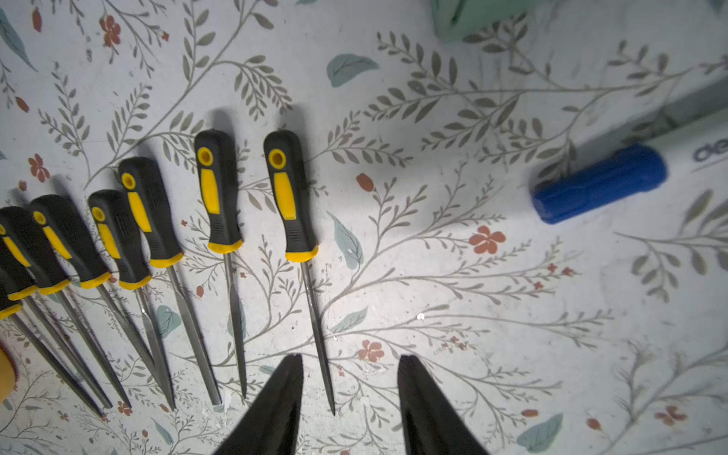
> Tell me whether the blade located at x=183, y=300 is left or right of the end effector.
Left
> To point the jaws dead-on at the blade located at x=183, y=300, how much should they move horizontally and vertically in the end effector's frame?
116 mm to the left, then 33 mm down
